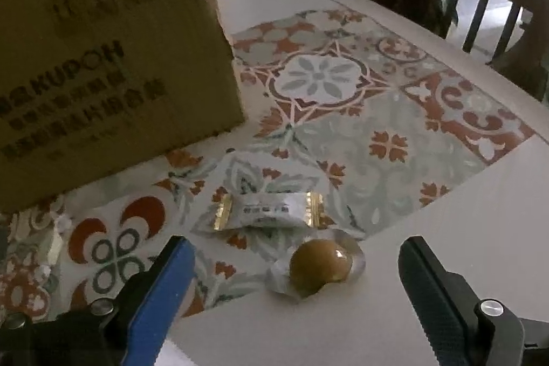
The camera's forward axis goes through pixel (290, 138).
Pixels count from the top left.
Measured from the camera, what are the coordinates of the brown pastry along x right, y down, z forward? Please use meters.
(0.010, 0.051, 0.144)

